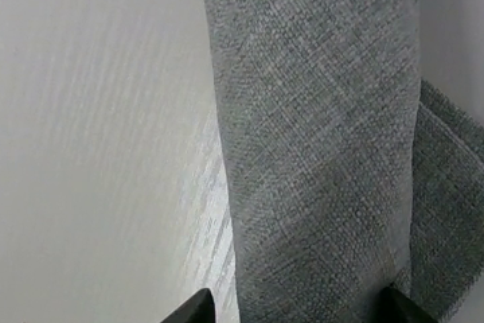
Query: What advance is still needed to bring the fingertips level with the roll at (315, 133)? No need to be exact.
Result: 1 centimeter in the pointing direction.
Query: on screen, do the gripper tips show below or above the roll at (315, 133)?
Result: The gripper tips appear below the roll at (315, 133) in the shot.
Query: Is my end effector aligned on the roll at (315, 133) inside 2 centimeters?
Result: No.
